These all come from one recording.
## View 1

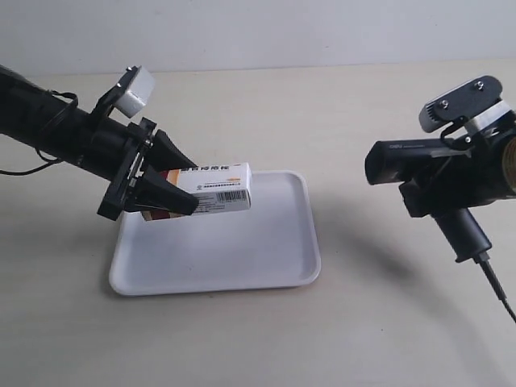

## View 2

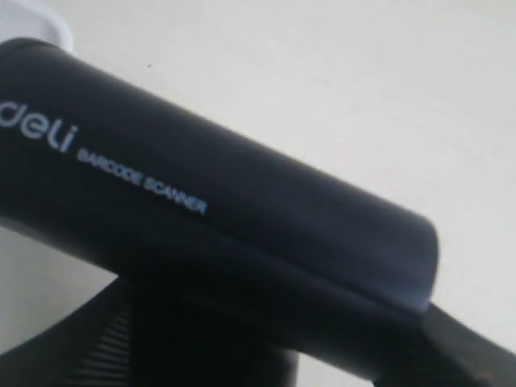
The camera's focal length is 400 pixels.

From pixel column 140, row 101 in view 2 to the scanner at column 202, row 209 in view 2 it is 3 cm.
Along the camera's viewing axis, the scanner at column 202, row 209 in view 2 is 8 cm out.
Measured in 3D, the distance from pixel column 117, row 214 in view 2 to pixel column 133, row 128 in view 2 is 2 cm.
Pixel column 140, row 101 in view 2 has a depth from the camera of 9 cm.
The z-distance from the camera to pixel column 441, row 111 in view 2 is 28 cm.
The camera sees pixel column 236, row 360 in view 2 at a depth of 9 cm.
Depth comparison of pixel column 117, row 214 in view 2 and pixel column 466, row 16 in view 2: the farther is pixel column 466, row 16 in view 2.
